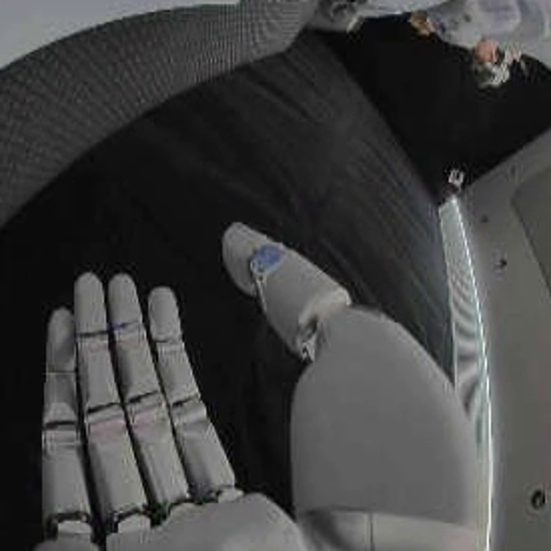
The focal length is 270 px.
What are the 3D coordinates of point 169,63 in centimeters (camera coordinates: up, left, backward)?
(20.6, 11.6, -27.4)

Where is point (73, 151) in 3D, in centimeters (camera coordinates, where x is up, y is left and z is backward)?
(10.7, 18.9, -20.9)

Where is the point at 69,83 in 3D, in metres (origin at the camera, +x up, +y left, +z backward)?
(0.132, 0.154, -0.158)

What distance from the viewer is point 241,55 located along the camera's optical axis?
44.4 cm

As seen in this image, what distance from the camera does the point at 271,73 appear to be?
58.18 inches

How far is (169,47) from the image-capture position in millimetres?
252

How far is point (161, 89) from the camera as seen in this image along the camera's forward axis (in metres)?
0.297

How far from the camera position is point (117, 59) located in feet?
0.635

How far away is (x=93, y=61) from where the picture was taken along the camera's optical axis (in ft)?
0.554

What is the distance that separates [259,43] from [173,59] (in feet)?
0.876

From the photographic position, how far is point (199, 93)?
1019mm

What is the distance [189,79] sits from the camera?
0.344 m

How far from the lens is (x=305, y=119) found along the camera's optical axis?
5.008 feet
